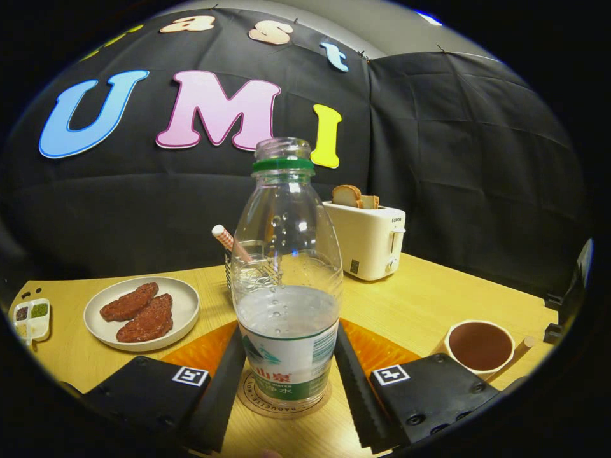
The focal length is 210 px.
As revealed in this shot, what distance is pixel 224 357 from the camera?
8.3cm

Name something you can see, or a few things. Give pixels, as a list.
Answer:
- round coaster [253,397]

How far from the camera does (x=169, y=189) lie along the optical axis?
403mm

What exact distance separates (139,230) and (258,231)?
0.449 m

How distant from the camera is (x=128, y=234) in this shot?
0.347m

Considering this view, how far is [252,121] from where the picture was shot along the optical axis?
0.520 meters

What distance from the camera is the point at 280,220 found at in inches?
3.60

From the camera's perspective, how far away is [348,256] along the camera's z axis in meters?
0.436

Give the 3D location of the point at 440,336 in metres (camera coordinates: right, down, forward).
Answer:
(0.201, 0.176, 0.216)

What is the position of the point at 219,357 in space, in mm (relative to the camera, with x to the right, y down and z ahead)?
(-44, 77, 82)

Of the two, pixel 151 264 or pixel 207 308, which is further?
pixel 151 264

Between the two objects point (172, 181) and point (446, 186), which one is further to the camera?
point (446, 186)

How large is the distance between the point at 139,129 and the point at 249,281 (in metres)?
0.516

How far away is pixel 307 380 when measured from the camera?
0.308 feet

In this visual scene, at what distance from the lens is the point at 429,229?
34.61 inches

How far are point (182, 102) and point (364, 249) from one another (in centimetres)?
60.1

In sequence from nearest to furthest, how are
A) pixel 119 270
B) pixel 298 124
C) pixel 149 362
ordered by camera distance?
pixel 149 362, pixel 119 270, pixel 298 124

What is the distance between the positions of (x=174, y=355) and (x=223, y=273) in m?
0.382
